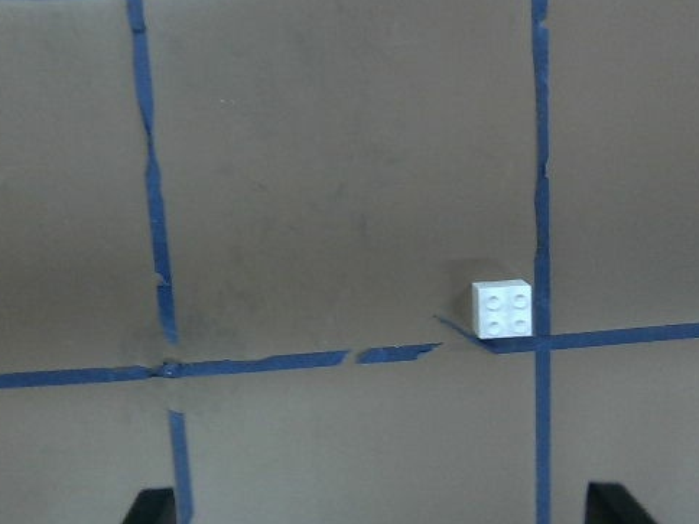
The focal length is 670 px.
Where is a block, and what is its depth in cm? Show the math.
Position in the image: (503, 303)
Edges: (472, 309), (532, 309)
Size in pixels = 532 - 472 = 60 px
Actual size ≈ 3.6 cm
Depth = focal length * actual size / size in pixels = 670 * 3.6 / 60 = 40.2 cm
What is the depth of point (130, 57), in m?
0.401
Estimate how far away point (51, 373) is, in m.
0.433
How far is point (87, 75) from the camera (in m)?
0.403
